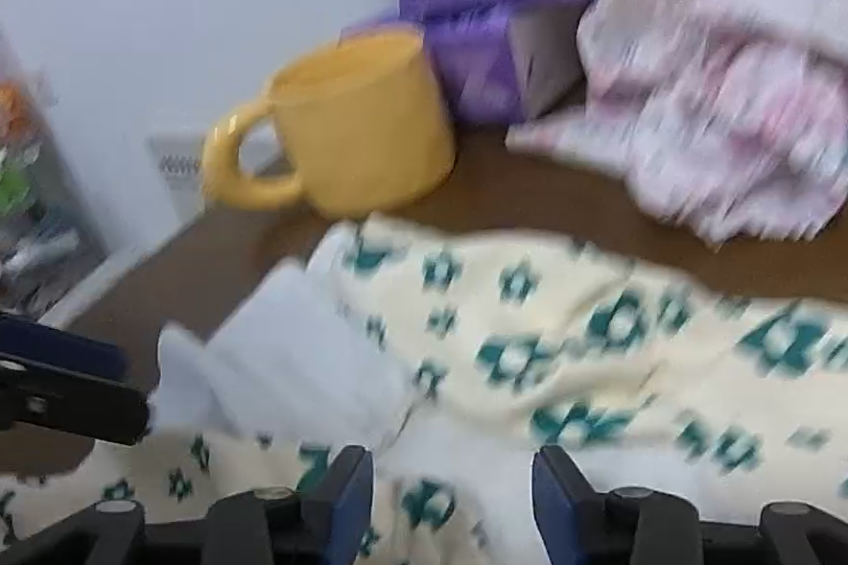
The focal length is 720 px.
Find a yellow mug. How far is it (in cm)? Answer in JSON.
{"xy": [360, 117], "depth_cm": 36.5}
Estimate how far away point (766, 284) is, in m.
0.271
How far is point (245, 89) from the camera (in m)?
0.968
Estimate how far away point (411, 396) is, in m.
0.253
